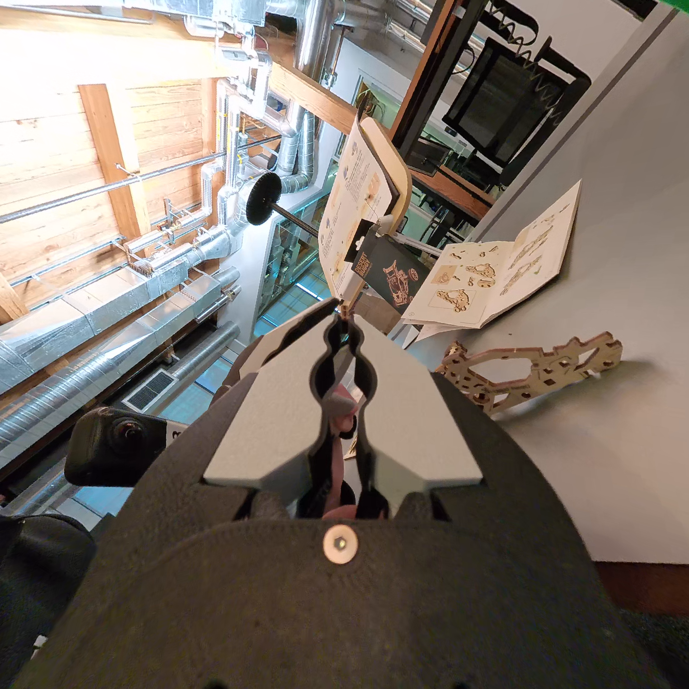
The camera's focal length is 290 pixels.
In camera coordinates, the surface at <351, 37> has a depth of 3.263 m.
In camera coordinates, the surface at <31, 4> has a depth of 1.198 m.
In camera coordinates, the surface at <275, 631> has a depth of 0.040 m.
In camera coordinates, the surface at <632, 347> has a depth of 0.131 m.
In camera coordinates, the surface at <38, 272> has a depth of 2.537 m.
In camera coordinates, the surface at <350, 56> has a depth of 3.317 m.
